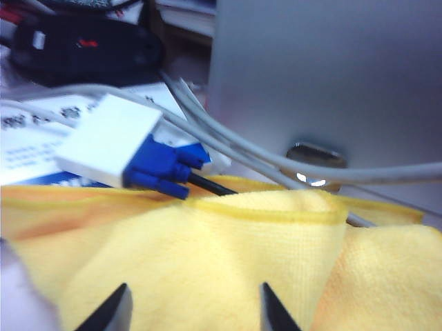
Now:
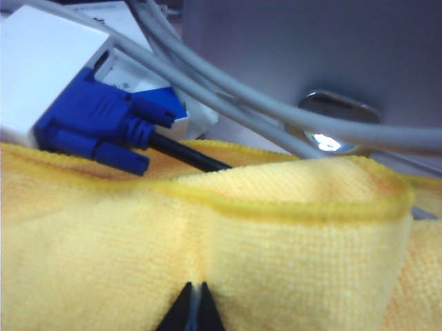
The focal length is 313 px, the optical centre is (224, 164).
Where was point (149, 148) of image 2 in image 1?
[187, 182]
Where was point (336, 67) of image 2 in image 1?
[311, 127]
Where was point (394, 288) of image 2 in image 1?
[339, 263]
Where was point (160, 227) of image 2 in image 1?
[197, 231]
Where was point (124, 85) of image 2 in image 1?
[169, 142]
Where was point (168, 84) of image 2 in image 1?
[198, 141]
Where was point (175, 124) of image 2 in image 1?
[203, 167]
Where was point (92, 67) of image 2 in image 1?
[152, 133]
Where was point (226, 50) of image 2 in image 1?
[236, 116]
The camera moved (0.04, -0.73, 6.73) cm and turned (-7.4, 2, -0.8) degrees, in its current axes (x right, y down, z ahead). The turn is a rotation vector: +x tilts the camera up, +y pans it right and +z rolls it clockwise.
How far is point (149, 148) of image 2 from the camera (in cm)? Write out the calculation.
Match in image 1: (187, 182)
Lens distortion: small
Without the rotation = (187, 182) rotated by (7.4, -2, 0.8) degrees = (176, 141)
Parallax in x = 176 - 149 = 27 px
Pixels from centre = 176 - 224 = -48 px
Depth = (focal length · move right - pixels from centre · move ahead) / parallax = (313 · 0.04 - (-48) · 6.73) / 27 = (12.52 - (-323.04)) / 27 = 335.56 / 27 = 12.4 cm
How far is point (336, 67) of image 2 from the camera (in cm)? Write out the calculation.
Match in image 1: (311, 127)
Lens distortion: small
Without the rotation = (311, 127) rotated by (7.4, -2, 0.8) degrees = (302, 87)
Parallax in x = 302 - 336 = -34 px
Pixels from centre = 302 - 224 = 78 px
Depth = (focal length · move right - pixels from centre · move ahead) / parallax = (313 · 0.04 - 78 · 6.73) / (-34) = (12.52 - 524.94) / (-34) = -512.42 / (-34) = 15.1 cm
